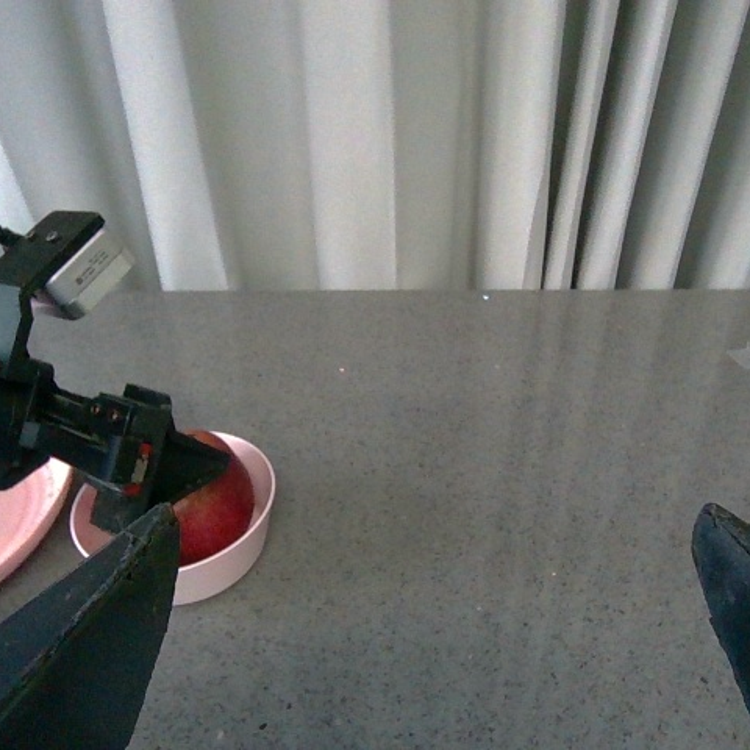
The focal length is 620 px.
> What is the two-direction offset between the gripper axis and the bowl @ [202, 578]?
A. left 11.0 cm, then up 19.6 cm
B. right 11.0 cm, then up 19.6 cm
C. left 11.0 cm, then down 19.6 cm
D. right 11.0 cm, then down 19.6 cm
C. left 11.0 cm, then down 19.6 cm
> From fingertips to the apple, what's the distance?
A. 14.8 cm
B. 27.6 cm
B. 27.6 cm
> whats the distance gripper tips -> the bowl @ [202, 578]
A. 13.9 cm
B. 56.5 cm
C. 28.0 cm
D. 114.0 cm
C. 28.0 cm
